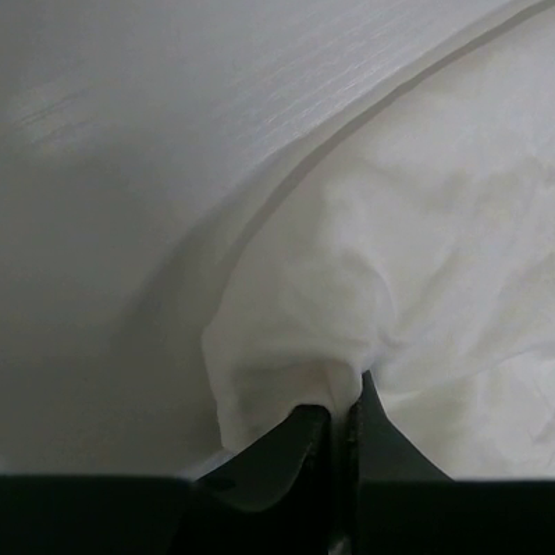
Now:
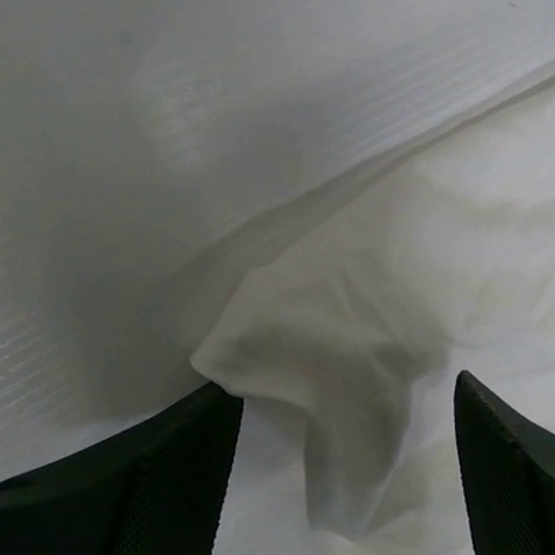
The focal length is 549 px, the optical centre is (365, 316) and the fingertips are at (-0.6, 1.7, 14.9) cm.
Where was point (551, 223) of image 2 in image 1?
[502, 197]
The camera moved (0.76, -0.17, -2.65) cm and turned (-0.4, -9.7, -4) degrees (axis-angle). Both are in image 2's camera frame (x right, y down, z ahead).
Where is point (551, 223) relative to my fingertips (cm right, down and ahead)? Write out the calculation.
Match in image 1: (502, 197)
Lens distortion: small
With the camera's turn undone = (502, 197) rotated by (0.4, 9.7, 4) degrees = (615, 199)
Shift in x = 615 - 551 = 64 px
Pixels from centre = 615 - 365 = 250 px
Depth = (focal length × move right - pixels from centre × move ahead) / shift = (549 × 0.76 - 250 × (-2.65)) / 64 = (417.24 - (-662.5)) / 64 = 1079.74 / 64 = 16.9 cm
Right of the camera = (x - centre x) × depth / focal length = (551 - 365) × 16.9 / 549 = 5.7 cm
Down from the camera = (y - centre y) × depth / focal length = (223 - 316) × 16.9 / 549 = -2.9 cm
From the fingertips = (right, down, depth) - fingertips = (5.7, -2.9, 16.9) - (-0.6, 1.7, 14.9) = (6.3, -4.6, 2.0) cm
Is that point where the fingertips would close? no
